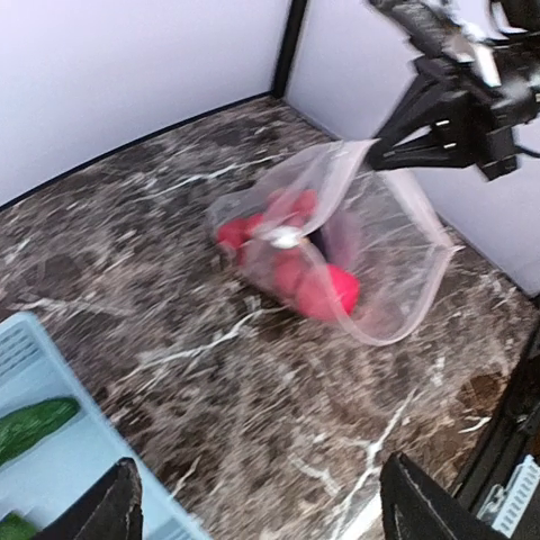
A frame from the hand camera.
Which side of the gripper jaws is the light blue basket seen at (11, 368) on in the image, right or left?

Left.

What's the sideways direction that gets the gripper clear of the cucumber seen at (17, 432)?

Right.

